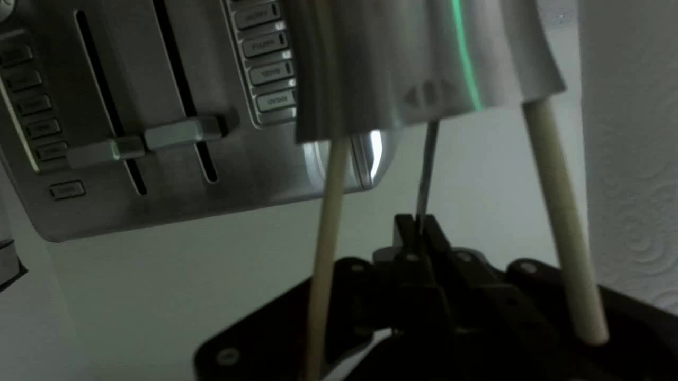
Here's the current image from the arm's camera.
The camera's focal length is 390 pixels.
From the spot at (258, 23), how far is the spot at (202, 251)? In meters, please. Around 0.421 meters.
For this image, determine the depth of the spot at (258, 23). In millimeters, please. Around 194 millimeters.
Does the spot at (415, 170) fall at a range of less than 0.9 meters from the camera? Yes.
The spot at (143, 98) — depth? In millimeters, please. Around 213 millimeters.
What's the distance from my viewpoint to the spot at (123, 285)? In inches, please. Around 22.6 inches.
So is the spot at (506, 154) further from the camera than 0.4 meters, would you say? Yes.
